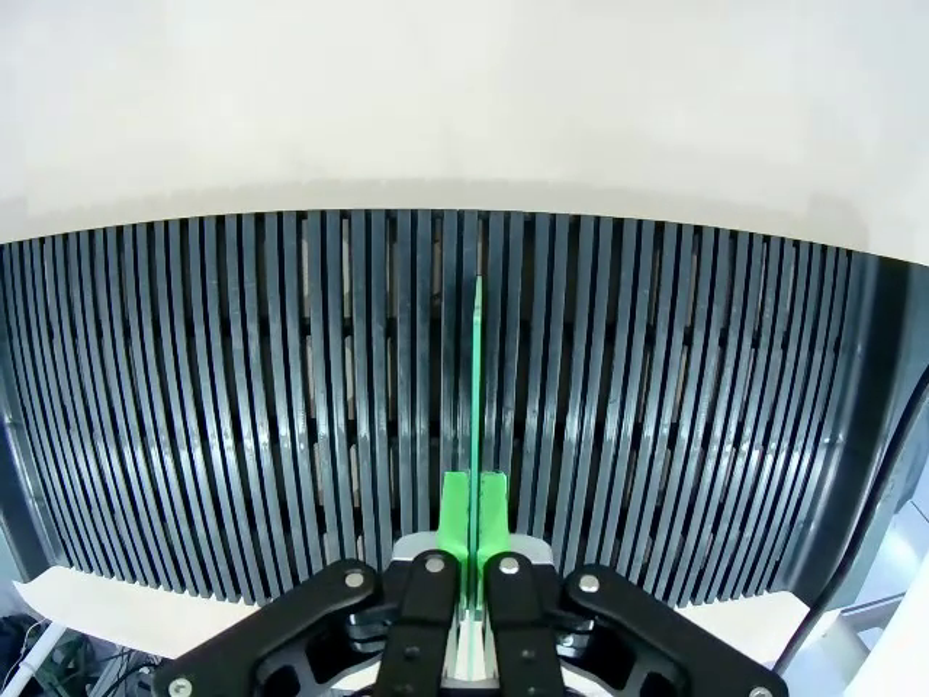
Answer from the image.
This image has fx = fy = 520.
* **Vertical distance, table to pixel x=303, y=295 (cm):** 1.6
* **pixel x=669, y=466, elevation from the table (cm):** 1.9
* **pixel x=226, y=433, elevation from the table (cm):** 2.2
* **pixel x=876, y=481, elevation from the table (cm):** 4.6
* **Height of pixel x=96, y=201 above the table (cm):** 0.0
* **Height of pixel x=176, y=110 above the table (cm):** 0.0
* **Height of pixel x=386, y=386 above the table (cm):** 2.0
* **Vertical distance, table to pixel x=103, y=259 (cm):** 2.0
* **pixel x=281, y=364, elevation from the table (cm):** 2.1
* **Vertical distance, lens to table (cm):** 20.1
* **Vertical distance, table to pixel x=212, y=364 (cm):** 1.7
